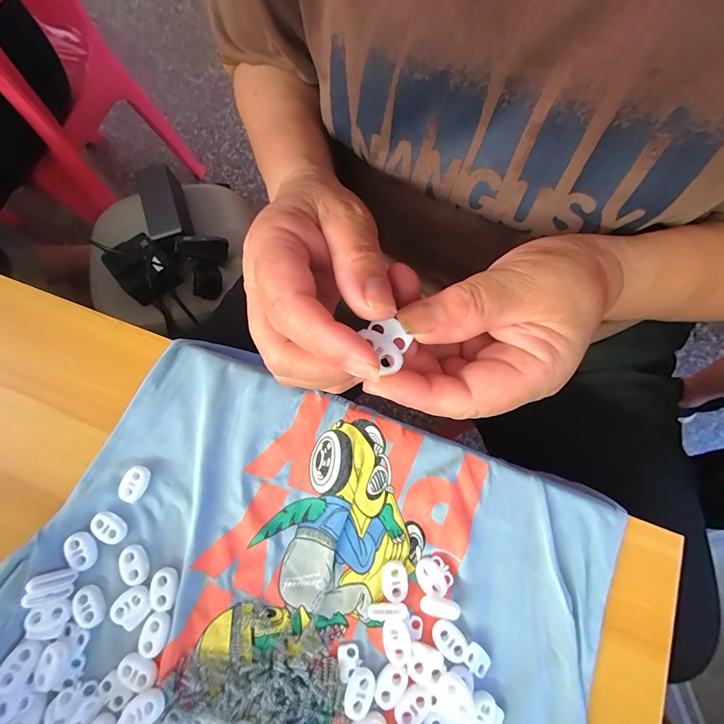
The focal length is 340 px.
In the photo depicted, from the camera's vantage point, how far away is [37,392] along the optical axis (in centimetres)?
25.1

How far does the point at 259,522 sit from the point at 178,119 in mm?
1209

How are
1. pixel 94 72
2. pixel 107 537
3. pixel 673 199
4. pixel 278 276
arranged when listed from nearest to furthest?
pixel 278 276
pixel 673 199
pixel 107 537
pixel 94 72

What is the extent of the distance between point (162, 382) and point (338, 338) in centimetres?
17.7

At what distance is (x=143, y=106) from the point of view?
755 mm

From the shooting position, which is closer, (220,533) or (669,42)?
(669,42)

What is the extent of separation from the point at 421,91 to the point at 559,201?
0.314 ft

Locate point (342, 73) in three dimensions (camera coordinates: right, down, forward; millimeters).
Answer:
(-11, -163, 195)

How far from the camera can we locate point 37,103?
1.689 ft

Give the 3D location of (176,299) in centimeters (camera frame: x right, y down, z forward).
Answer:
(-27.4, -9.2, 50.6)

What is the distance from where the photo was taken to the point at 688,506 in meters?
0.302

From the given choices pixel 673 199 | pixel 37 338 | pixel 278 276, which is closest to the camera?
pixel 278 276

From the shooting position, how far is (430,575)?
0.673 feet

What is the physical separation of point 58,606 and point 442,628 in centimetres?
22.4

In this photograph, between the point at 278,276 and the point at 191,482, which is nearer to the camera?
the point at 278,276

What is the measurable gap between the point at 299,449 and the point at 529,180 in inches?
8.32

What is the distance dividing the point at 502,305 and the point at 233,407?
182mm

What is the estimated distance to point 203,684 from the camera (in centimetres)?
19.2

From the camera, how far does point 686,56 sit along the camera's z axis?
0.443ft

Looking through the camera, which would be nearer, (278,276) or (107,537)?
(278,276)

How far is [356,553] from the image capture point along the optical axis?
0.213 m

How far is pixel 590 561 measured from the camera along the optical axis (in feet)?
0.686

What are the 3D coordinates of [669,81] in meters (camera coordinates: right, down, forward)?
(0.127, -0.116, 0.142)
